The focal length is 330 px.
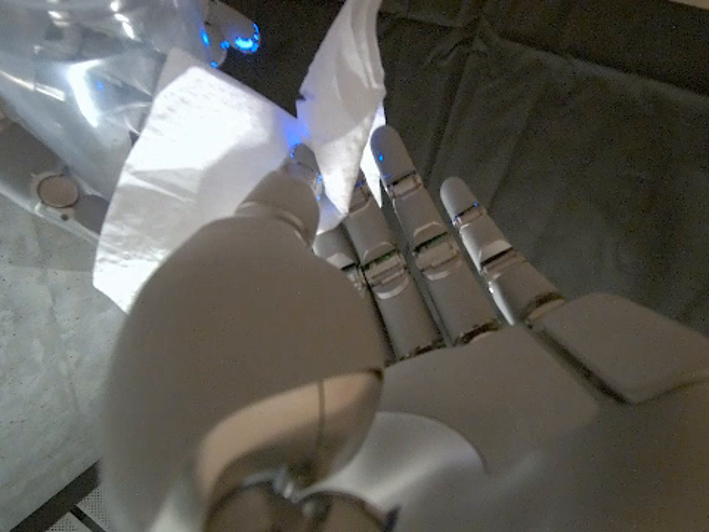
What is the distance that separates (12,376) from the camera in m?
0.935

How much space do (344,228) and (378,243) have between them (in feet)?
0.050

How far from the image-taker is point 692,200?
14.49 inches

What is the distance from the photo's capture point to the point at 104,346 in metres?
1.134

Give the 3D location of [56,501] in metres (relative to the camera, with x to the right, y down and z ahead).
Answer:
(-1.037, 0.763, 1.229)

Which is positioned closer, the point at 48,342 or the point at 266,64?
the point at 266,64

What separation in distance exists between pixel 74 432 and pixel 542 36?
1.624 meters

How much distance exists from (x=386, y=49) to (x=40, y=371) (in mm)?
1194

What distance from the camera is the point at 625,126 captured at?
0.382 m

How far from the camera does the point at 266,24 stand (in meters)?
0.587

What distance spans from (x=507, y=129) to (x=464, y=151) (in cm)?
6.4

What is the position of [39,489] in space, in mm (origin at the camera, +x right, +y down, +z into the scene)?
(-1055, 696, 1186)

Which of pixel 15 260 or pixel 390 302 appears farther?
pixel 15 260

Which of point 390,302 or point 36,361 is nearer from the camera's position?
point 390,302

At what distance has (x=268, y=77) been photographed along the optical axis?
0.618 m

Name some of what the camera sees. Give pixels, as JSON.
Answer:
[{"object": "sheet", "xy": [211, 141]}]

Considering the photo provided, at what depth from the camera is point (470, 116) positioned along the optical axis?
46.8 cm

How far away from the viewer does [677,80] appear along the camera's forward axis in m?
0.348
